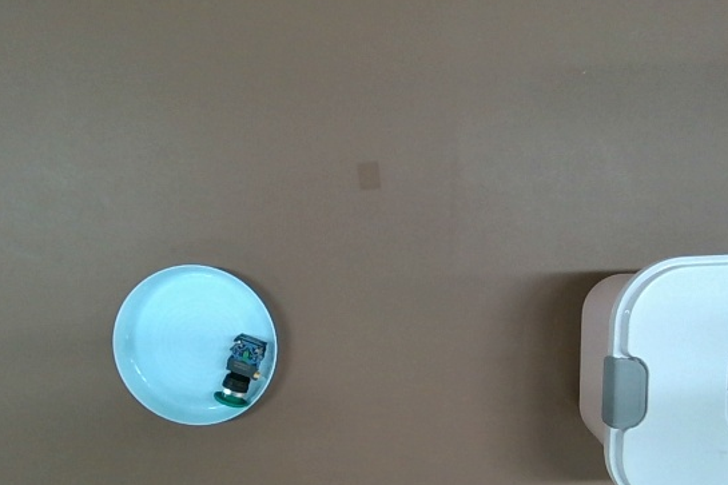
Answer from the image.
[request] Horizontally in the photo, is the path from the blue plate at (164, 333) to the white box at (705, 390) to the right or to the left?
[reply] Right.
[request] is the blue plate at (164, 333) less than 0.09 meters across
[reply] Nope.
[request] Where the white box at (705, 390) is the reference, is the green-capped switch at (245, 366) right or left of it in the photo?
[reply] Left.
